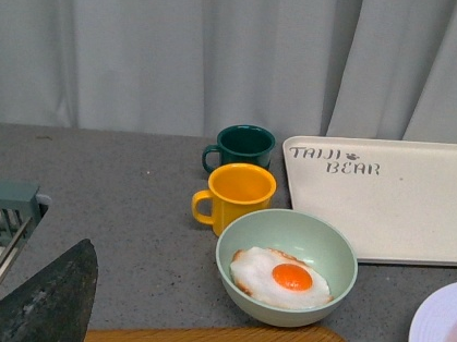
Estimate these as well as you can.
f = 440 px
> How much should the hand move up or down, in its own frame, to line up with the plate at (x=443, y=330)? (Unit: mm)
Down 246 mm
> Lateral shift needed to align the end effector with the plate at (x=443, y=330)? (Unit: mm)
Right 176 mm
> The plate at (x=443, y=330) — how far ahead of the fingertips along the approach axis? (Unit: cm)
18.6 cm
